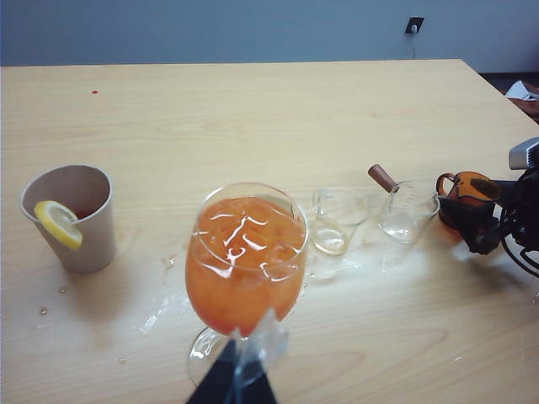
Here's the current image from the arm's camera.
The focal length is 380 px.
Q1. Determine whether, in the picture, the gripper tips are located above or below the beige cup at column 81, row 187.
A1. below

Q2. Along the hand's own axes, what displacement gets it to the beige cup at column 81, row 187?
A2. left by 7.4 inches, down by 3.6 inches, forward by 10.9 inches

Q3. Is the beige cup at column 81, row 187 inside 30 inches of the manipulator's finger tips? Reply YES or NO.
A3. YES

